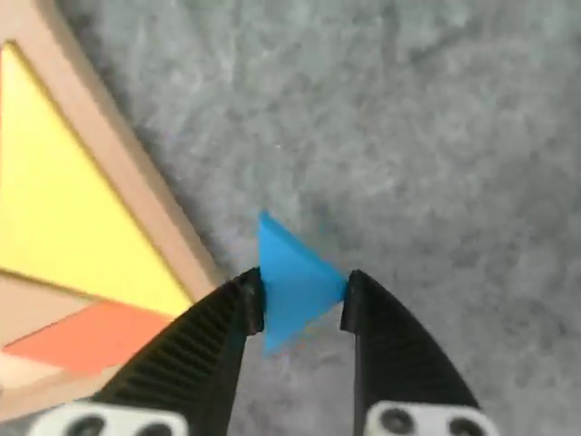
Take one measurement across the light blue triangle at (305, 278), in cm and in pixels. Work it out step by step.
Actual span ≈ 2.6 cm
Opposite edges: (263, 282), (346, 276)
Apparent span = √((346 − 263)² + (282 − 276)²) = 83 px
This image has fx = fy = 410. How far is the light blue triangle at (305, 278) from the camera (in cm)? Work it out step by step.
Distance from the camera = focal length × actual span ÷ apparent span = 410 × 2.6 ÷ 83 = 12.8 cm
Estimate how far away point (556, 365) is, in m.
0.155
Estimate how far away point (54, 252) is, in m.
0.124
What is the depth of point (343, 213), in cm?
12.7
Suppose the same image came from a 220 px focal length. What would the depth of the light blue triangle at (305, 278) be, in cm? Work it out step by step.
Distance from the camera = focal length × actual span ÷ apparent span = 220 × 2.6 ÷ 83 = 6.9 cm
